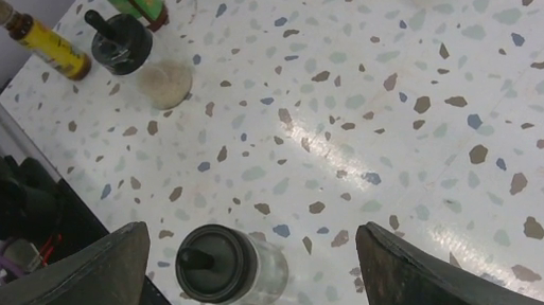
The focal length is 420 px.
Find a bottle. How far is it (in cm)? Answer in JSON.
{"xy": [28, 31], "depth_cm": 50.5}
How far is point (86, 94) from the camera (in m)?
0.58
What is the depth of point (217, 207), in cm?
45.9
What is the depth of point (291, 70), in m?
0.47
